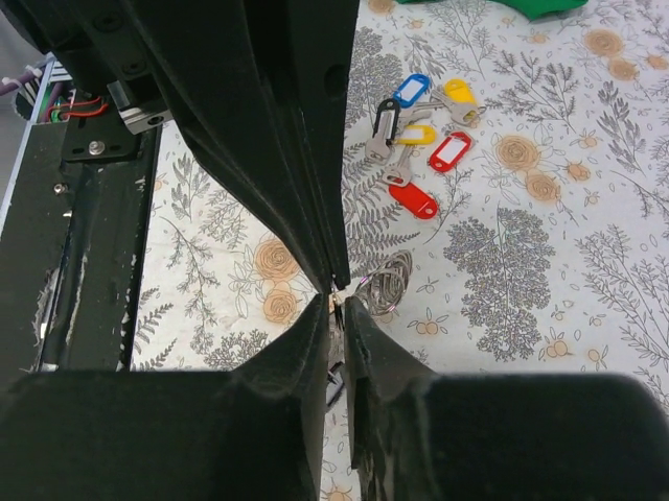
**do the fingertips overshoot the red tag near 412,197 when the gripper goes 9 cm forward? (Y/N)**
N

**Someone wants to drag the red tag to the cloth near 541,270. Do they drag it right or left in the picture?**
Right

